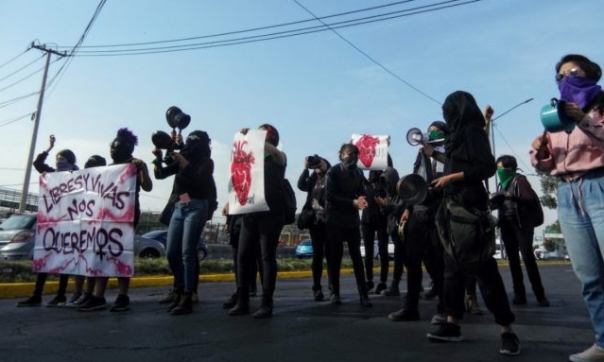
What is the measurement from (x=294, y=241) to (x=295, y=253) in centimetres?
1523

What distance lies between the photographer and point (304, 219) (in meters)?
6.86

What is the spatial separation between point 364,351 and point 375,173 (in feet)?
15.5

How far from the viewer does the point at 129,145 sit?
242 inches

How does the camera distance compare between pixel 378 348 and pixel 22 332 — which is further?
pixel 22 332

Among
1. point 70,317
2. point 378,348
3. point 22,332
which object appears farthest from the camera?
point 70,317

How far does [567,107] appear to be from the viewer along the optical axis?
286cm

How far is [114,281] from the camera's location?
889cm

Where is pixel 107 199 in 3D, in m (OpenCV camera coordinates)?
(-2.29, 0.22, 6.06)

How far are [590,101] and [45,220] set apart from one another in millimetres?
6314

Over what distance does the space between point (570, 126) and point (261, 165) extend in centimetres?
309

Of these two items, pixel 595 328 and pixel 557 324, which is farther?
pixel 557 324

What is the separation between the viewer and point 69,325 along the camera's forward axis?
15.6 ft

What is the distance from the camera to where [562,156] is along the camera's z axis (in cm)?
327

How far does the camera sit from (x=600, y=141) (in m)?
2.87

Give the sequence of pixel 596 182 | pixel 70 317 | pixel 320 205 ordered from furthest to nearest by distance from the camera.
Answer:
pixel 320 205
pixel 70 317
pixel 596 182

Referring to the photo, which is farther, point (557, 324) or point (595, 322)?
point (557, 324)

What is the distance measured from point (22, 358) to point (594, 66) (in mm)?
4188

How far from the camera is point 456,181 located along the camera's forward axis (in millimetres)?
3579

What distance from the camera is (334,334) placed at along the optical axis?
4.16m

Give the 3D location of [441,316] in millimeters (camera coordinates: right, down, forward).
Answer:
(1203, 1162, 4395)

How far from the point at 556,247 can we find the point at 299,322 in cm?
7375

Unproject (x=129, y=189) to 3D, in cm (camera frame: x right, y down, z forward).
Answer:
(-199, 10, 593)
